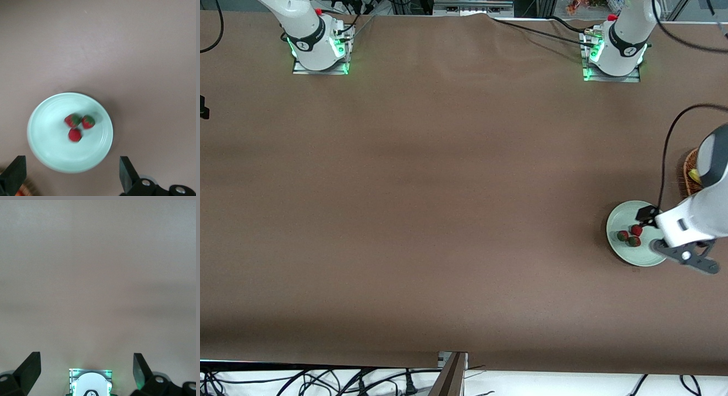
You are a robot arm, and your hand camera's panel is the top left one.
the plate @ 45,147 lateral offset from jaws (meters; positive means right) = -0.08
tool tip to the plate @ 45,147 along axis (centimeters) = 22
